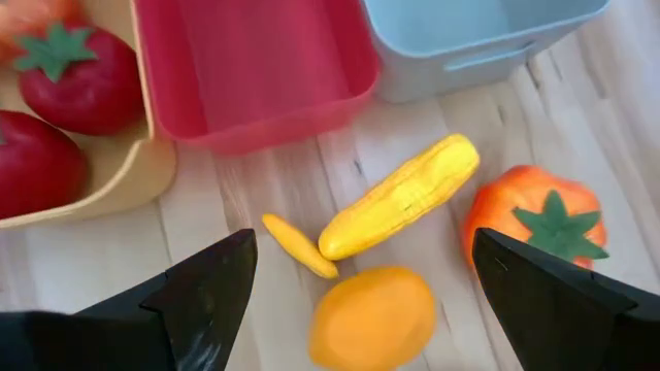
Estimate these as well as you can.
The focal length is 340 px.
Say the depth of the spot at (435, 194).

211 millimetres

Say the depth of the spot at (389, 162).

246 millimetres

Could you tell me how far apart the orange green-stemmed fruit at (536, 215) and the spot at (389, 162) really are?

101 millimetres

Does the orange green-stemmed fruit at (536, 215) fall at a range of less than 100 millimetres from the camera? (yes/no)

no

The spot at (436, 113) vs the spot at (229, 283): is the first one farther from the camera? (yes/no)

yes

